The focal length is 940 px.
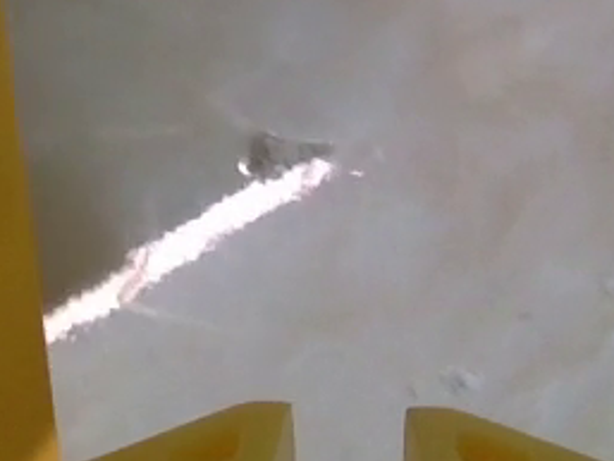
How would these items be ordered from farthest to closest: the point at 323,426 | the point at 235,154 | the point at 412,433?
the point at 323,426 > the point at 235,154 > the point at 412,433

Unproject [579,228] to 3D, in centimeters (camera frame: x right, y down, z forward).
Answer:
(4.7, -0.1, 16.2)

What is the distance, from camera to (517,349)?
0.162 m

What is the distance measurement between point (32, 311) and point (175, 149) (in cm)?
2.5

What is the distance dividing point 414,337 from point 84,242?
5.7cm

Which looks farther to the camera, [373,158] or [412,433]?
[373,158]

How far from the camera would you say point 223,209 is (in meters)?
0.121

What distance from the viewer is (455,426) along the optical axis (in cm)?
8.7

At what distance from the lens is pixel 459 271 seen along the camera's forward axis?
14.9 centimetres

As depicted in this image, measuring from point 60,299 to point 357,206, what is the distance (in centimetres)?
4.3

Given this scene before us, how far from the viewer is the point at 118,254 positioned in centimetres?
11.5

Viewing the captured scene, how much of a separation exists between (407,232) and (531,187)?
0.026 meters

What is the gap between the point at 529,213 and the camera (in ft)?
0.506

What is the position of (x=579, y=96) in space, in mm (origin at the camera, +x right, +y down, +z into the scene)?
(45, -22, 153)

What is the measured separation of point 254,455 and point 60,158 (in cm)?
4.4

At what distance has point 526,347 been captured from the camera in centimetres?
16.3

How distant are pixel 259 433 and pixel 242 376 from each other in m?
0.047

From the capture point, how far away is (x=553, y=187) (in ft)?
0.510

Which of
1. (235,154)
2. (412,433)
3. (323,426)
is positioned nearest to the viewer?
(412,433)

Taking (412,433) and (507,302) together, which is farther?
(507,302)

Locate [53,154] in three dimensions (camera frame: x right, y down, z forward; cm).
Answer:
(-2.8, -0.9, 10.7)

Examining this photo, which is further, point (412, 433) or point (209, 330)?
point (209, 330)

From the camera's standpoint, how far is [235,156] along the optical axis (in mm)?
120
